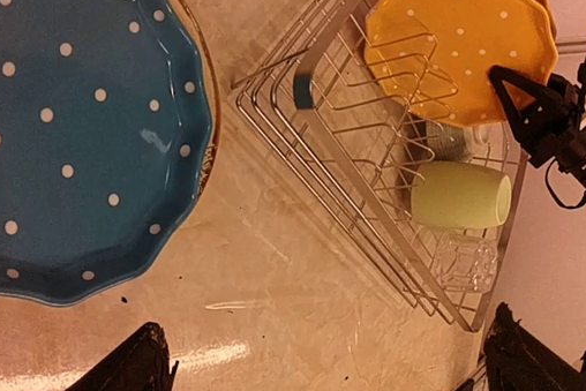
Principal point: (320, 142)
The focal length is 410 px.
Please report the offset of the pale green mug from the fingertips as a signed x, y, z triple in cm along the camera axes x right, y down, z forward.
(14.4, 0.5, 33.2)
